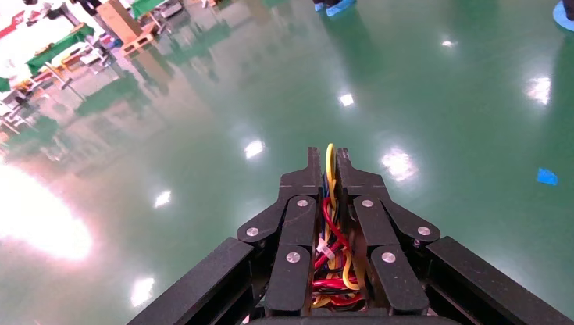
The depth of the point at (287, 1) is 3.77 m.
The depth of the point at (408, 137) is 1.42 m.
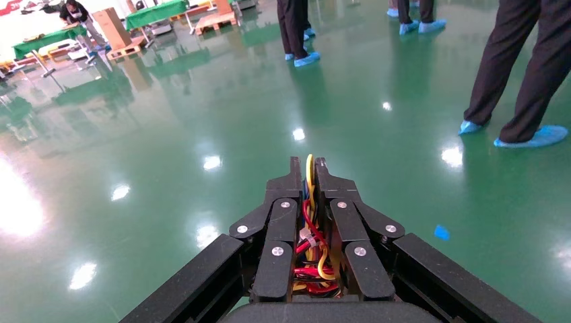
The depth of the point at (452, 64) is 2.24 m.
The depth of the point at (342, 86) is 2.38 m.
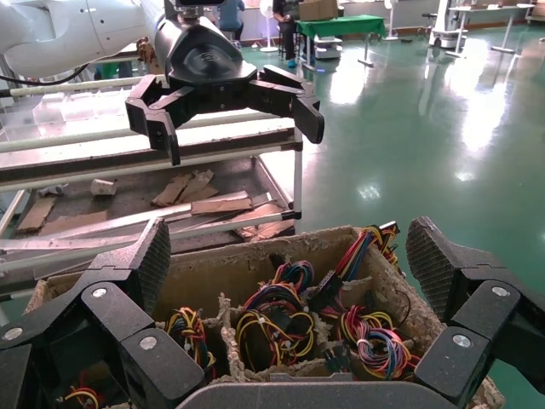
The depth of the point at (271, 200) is 1.47 m.
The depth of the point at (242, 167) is 1.75 m.
